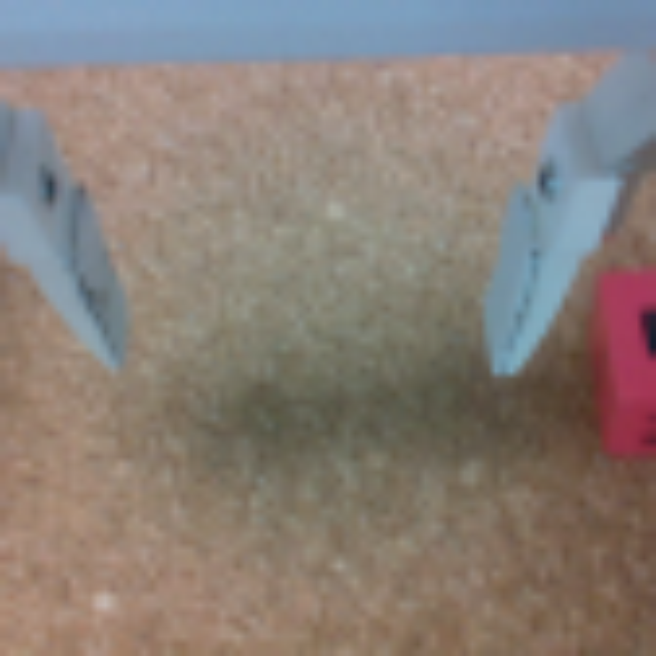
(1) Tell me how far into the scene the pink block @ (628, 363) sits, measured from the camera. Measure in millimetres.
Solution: Roughly 184 millimetres.
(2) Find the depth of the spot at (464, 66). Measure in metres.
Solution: Roughly 0.284 metres.
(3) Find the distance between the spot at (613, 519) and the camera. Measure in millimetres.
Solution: Roughly 200 millimetres.
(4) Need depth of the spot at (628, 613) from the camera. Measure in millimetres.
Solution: Roughly 189 millimetres.
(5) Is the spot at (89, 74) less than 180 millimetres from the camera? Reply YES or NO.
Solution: NO.
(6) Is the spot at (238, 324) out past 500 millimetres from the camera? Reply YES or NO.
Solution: NO.
